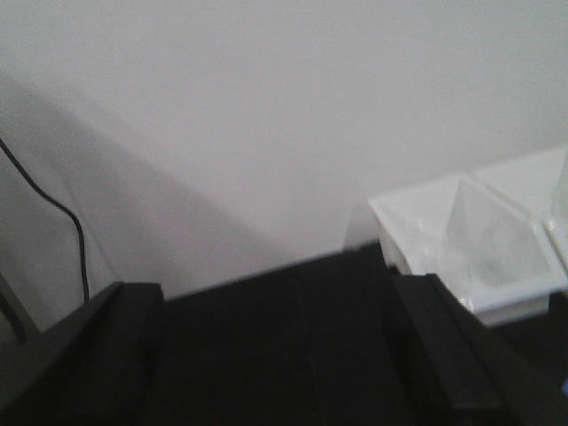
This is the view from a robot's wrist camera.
Of the spot at [340, 333] and the spot at [168, 202], the lower depth value goes to the spot at [340, 333].
The 3D distance between the spot at [168, 202] and the spot at [185, 347] comes to 0.231 metres.
The distance of the spot at [311, 341] from the spot at [324, 325] is about 0.033 metres.
The camera depth at the spot at [324, 325] is 0.627 metres.
In the comparison between the spot at [434, 376] and the spot at [450, 64], the closer to the camera is the spot at [434, 376].
The camera depth at the spot at [311, 341] is 0.606 metres.
